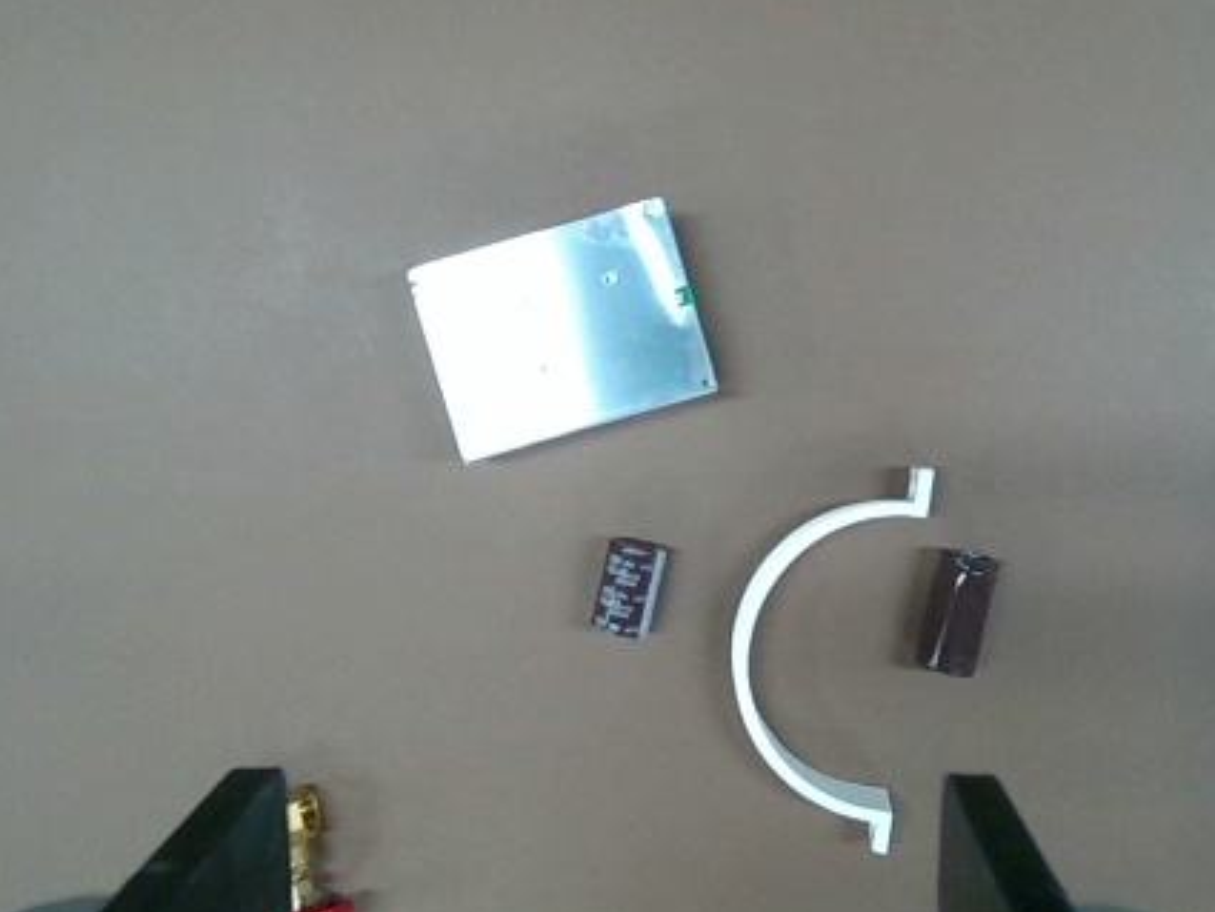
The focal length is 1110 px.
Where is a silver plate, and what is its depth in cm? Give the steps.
Position in the image: (564, 330)
Opposite edges: (436, 366), (689, 293)
Apparent size = sqrt((689 - 436)^2 + (366 - 293)^2) = 263 px
Actual size: about 12.8 cm
Depth = focal length * actual size / apparent size = 1110 * 12.8 / 263 = 54.0 cm
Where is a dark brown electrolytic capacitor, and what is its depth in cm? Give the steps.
Position in the image: (964, 573)
Opposite edges: (943, 673), (971, 551)
Apparent size = sqrt((971 - 943)^2 + (673 - 551)^2) = 125 px
Actual size: about 6.4 cm
Depth = focal length * actual size / apparent size = 1110 * 6.4 / 125 = 56.8 cm
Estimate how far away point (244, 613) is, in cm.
58.2
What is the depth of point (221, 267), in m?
0.576
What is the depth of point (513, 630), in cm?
58.4
